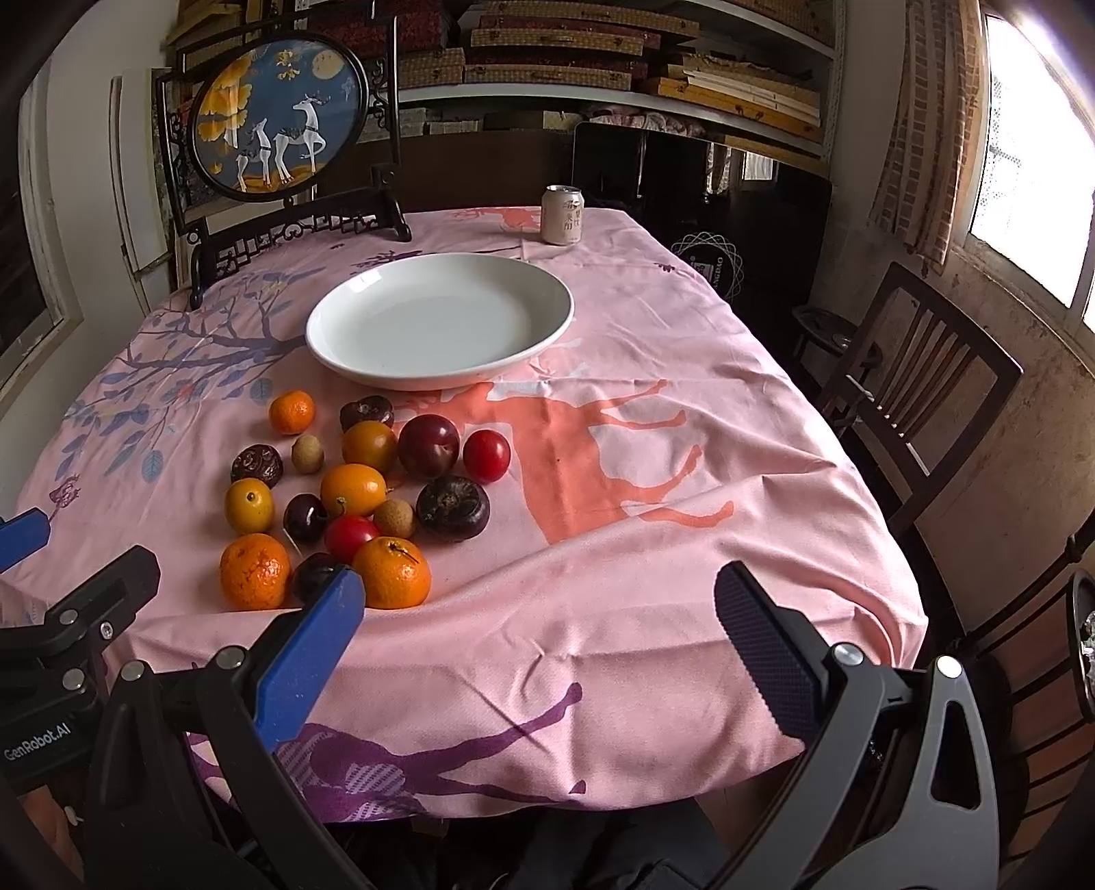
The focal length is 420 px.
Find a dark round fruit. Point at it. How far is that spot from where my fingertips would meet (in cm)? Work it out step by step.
Where the fingertips would meet: pixel (545, 563), depth ~ 12.9 cm
Dark round fruit: pixel (454, 505), depth ~ 22.8 cm
Ahead = object depth - fingertip depth = 22.8 - 12.9 = 9.9 cm
Right of the fingertips ~ -4.9 cm
Down from the fingertips ~ -0.4 cm
Total distance = sqrt(ahead**2 + right**2 + down**2) = sqrt(9.9**2 + (-4.9)**2 + (-0.4)**2) = 11.1 cm
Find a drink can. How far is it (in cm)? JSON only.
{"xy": [560, 208], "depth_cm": 55.7}
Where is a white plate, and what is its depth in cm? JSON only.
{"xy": [439, 320], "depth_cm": 39.8}
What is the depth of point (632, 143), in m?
1.012
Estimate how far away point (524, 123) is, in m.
1.091
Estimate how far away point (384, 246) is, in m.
0.578
